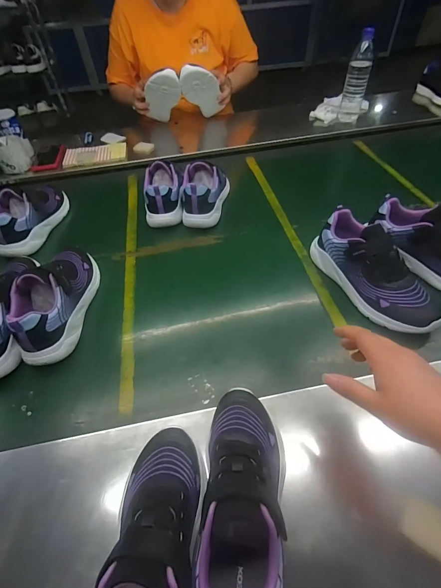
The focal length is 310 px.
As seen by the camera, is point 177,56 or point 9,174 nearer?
point 9,174

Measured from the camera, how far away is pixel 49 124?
1462 mm

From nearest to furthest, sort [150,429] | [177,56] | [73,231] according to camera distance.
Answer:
[150,429], [73,231], [177,56]

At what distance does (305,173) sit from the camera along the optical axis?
1.04 m

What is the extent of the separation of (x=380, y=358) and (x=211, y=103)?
0.96m

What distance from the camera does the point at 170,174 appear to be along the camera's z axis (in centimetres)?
70.5

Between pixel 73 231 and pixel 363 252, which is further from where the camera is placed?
pixel 73 231

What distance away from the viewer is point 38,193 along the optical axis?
0.70m

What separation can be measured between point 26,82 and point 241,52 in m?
1.01

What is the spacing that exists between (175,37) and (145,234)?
72.8 cm

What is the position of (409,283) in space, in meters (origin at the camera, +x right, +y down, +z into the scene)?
(0.300, -0.017, 0.485)

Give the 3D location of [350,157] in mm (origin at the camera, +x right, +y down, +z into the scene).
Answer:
(415, -433, 975)

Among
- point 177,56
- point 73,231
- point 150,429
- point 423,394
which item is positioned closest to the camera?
point 423,394

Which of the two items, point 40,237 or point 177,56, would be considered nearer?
point 40,237

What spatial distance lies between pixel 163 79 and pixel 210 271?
550 millimetres

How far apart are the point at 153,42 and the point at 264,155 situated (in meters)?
0.49

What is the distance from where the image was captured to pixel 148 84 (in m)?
0.85

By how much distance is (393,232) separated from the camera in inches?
21.51

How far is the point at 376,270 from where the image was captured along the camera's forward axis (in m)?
0.49

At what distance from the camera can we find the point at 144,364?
476mm

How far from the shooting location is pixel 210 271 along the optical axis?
2.420 ft

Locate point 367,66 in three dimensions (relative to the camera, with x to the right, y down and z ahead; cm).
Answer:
(41.3, -63.9, 85.9)

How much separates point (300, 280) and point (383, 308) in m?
0.28
